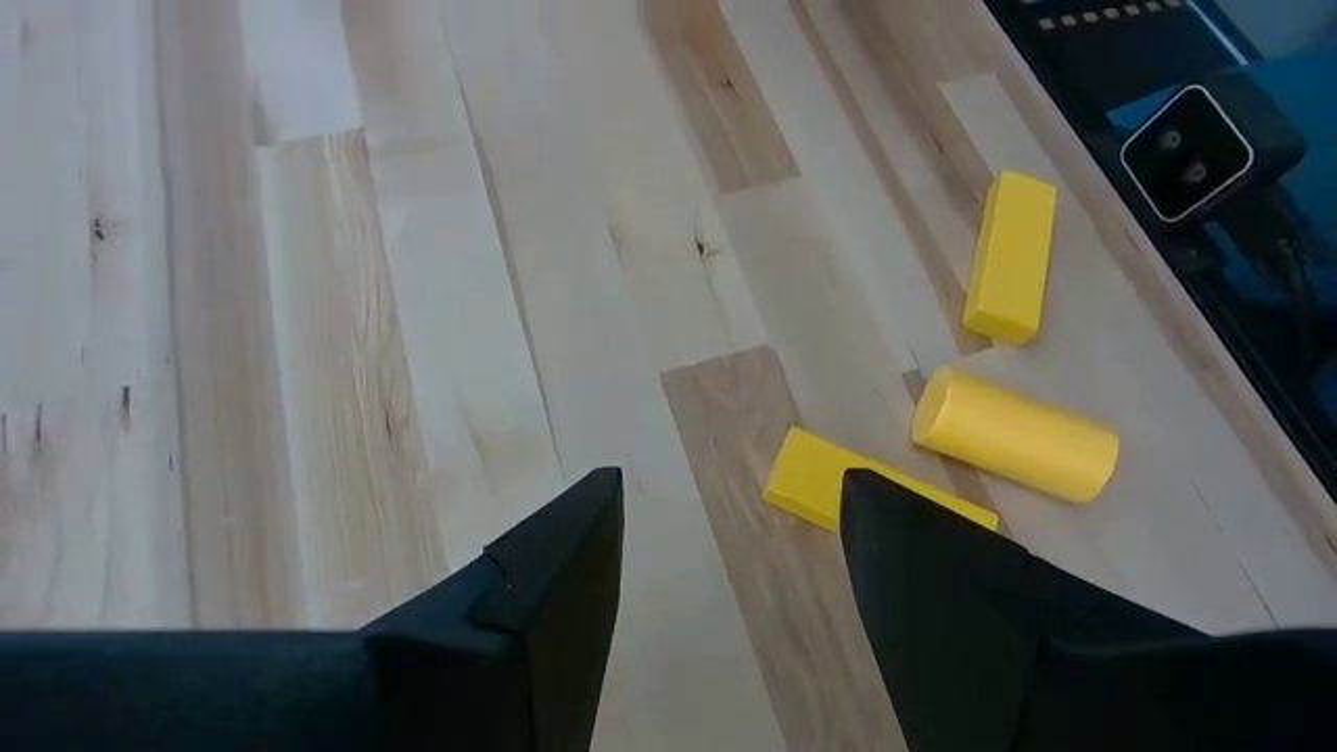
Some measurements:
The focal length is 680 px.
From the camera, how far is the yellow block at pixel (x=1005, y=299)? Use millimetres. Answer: The depth is 262 mm.
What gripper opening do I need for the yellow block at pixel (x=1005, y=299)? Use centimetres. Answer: 2.8 cm or so.
